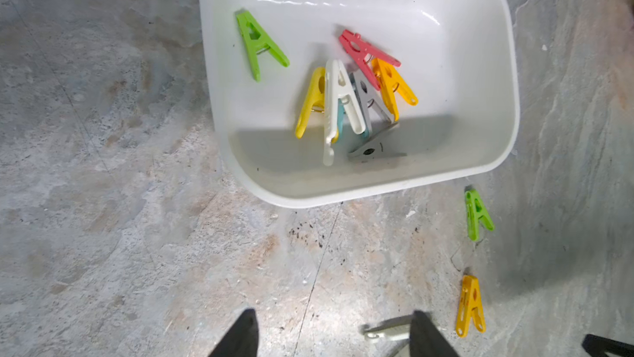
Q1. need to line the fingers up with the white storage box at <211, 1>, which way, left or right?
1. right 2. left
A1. 2. left

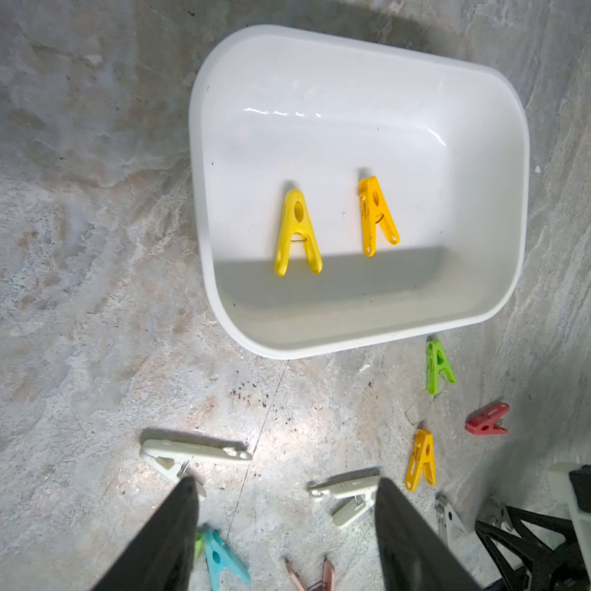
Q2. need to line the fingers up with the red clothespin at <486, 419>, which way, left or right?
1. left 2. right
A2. 2. right

